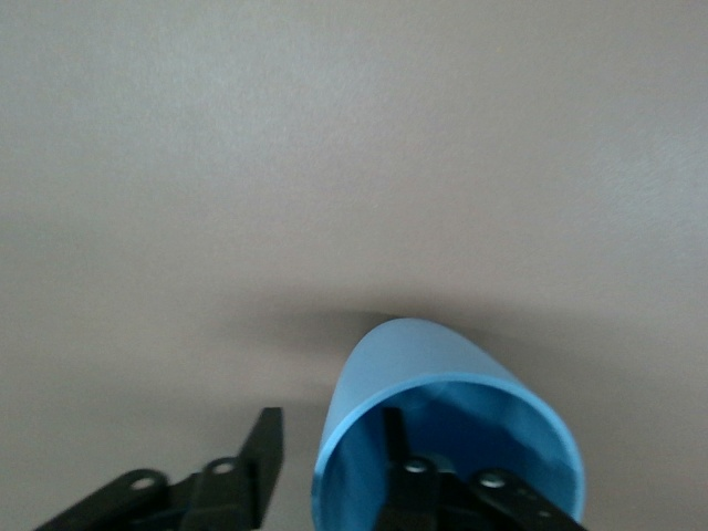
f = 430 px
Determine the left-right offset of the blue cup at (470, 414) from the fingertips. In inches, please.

Right 2.4in.

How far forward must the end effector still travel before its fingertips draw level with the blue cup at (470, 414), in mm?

About 29mm.

